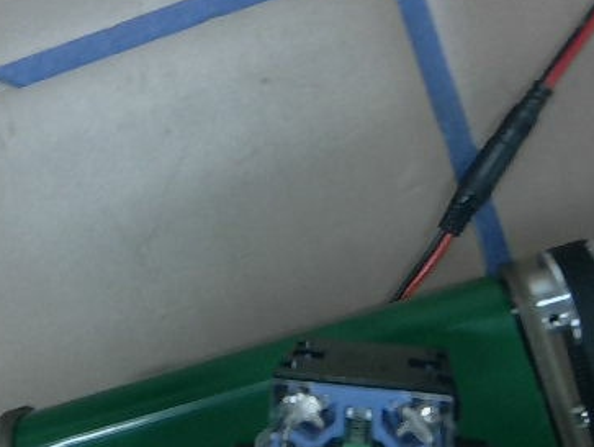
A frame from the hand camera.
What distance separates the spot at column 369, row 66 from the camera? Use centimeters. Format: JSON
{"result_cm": 26.9}
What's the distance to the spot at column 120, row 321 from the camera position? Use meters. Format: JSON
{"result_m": 0.290}
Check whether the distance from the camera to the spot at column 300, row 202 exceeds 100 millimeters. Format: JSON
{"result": true}
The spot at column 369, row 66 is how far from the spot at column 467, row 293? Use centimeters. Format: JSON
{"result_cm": 9.8}
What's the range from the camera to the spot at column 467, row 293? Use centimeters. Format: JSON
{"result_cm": 21.0}
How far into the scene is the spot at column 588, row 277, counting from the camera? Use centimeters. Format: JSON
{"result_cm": 20.1}
